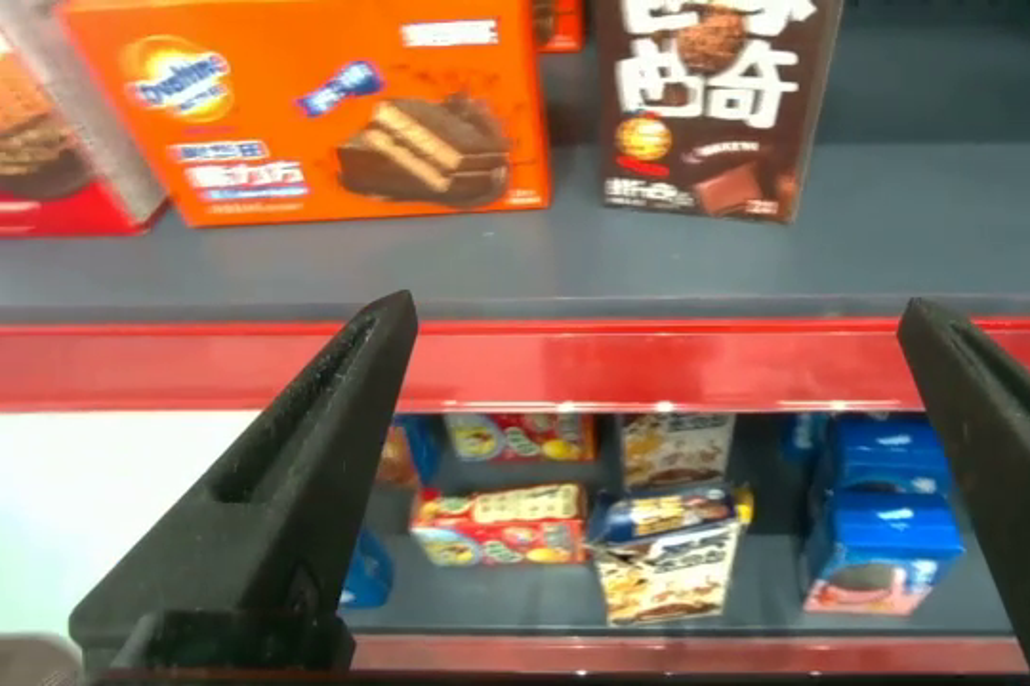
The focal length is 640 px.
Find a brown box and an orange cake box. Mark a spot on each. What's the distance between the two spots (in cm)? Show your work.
Brown box: pixel (712, 63), depth ≈ 24.6 cm
Orange cake box: pixel (313, 107), depth ≈ 26.3 cm
Difference in the image plane ≈ 16.3 cm
Depth difference = 26.3 − 24.6 = 1.7 cm
Total distance = √(difference in the image plane² + depth difference²) = √(16.3² + 1.7²) = 16.4 cm
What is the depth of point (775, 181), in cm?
27.9
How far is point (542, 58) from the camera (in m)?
0.427
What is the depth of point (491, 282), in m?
0.270
